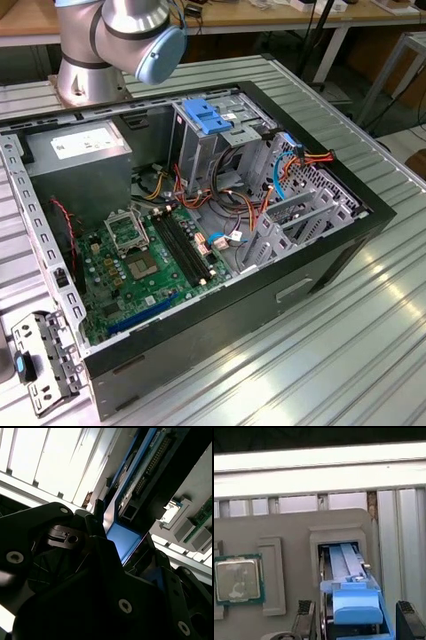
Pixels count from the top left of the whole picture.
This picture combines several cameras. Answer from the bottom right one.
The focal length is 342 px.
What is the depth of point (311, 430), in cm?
111.1
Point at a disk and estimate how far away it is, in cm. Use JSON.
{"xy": [358, 629], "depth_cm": 12.4}
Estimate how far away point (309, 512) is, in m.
0.270
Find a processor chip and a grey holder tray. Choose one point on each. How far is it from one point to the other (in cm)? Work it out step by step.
Processor chip: pixel (239, 579), depth ≈ 25.5 cm
Grey holder tray: pixel (286, 531), depth ≈ 26.7 cm
Offset across the image ≈ 4.8 cm
Depth offset = 26.7 − 25.5 = 1.2 cm
Total distance = √(offset across the image² + depth offset²) = √(4.8² + 1.2²) = 4.9 cm
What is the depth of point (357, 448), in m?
0.277
